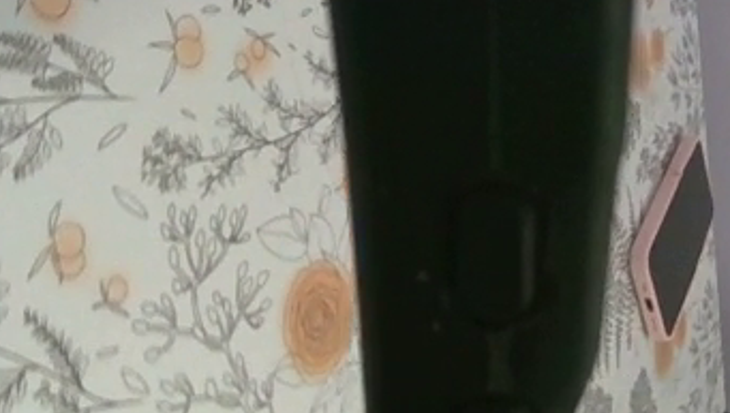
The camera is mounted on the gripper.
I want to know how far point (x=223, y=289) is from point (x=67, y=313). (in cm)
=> 5.6 cm
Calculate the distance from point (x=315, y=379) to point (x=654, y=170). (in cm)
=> 37.5 cm
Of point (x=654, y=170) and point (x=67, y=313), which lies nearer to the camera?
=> Point (x=67, y=313)
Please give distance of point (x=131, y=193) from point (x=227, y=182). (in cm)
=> 3.7 cm
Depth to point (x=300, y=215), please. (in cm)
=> 31.0 cm
